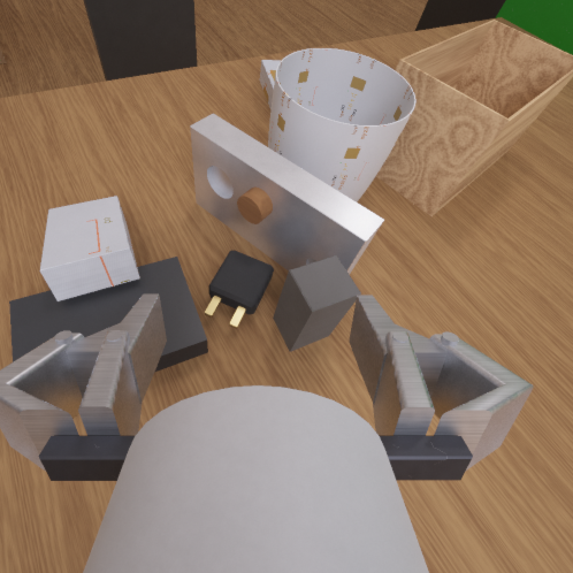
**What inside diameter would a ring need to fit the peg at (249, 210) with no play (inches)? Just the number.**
1.0

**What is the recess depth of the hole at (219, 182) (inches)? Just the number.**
0.2

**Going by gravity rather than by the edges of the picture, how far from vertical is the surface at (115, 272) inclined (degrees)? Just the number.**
21

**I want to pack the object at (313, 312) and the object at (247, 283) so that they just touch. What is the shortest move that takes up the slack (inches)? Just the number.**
0.6

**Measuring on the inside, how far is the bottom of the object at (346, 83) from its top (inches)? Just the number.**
4.2

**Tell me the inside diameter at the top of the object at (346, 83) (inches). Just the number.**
4.7

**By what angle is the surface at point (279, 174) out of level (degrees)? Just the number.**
0

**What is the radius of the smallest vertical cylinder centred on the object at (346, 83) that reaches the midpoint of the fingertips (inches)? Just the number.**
9.8

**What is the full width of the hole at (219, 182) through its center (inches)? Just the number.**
1.2

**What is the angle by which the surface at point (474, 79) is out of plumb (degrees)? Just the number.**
0

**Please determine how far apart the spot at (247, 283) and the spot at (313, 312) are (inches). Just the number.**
3.2

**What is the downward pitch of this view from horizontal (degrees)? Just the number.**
58

